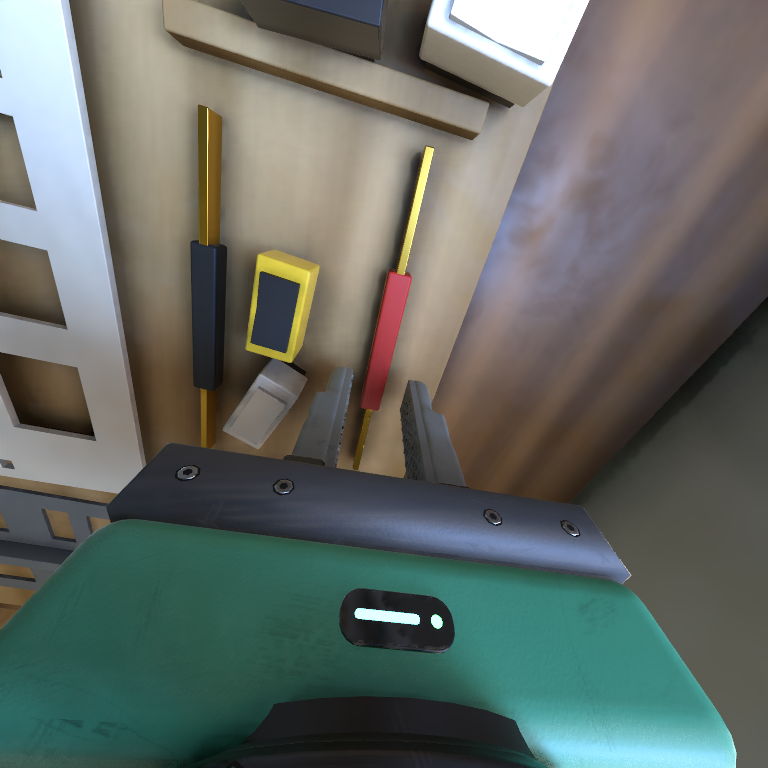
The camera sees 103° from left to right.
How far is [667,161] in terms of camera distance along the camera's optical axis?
14.1 centimetres

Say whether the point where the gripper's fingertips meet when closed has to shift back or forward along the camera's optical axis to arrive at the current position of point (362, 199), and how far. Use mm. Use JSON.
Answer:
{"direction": "back", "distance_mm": 24}

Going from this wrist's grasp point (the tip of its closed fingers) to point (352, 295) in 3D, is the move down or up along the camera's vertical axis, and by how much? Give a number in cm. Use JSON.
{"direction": "up", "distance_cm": 5.1}

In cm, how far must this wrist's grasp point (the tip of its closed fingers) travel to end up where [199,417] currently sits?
12.4

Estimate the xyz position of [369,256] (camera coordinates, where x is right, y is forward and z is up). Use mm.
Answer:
(-7, 152, 65)

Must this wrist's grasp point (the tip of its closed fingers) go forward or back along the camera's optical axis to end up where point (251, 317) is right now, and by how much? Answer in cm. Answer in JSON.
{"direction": "back", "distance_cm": 3.2}

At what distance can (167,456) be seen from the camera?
6.9 centimetres

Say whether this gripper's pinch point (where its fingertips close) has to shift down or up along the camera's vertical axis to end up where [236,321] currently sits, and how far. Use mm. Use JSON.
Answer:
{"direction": "up", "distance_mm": 38}

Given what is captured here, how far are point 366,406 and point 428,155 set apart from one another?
0.409ft

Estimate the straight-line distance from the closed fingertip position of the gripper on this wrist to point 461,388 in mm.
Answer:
64

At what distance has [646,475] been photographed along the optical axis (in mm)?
219

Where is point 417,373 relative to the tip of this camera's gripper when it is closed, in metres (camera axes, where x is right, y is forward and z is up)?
(0.024, 0.019, 0.010)

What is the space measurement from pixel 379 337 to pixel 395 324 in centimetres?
1.1

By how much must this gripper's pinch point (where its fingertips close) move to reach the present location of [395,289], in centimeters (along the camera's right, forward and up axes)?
(0.9, -1.7, 5.0)

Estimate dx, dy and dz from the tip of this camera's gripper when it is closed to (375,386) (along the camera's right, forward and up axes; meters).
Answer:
(-0.001, 0.009, 0.002)

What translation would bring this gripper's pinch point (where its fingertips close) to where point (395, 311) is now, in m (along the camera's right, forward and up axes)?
(0.009, -0.012, 0.040)

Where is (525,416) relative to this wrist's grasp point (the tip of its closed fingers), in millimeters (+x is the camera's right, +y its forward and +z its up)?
(102, 44, -19)

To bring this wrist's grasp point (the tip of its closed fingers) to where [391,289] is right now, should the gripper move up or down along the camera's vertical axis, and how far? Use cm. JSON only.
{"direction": "up", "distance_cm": 5.0}

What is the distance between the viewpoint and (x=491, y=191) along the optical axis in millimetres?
139
